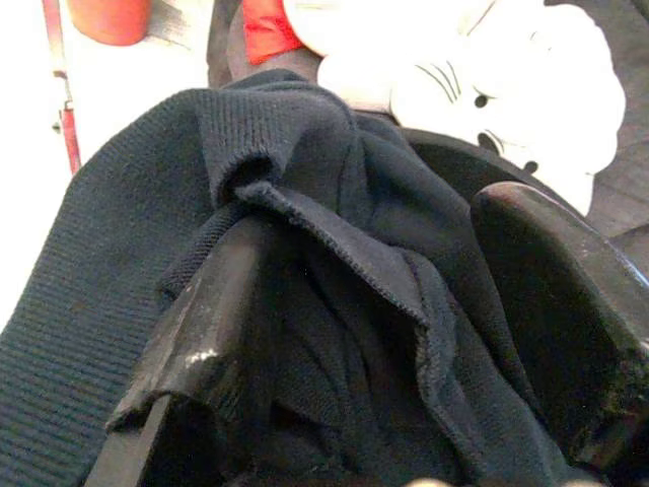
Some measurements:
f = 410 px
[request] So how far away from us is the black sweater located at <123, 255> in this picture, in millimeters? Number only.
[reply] 96
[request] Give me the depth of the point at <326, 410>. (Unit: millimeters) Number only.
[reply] 98
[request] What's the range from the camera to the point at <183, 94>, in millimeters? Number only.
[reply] 99
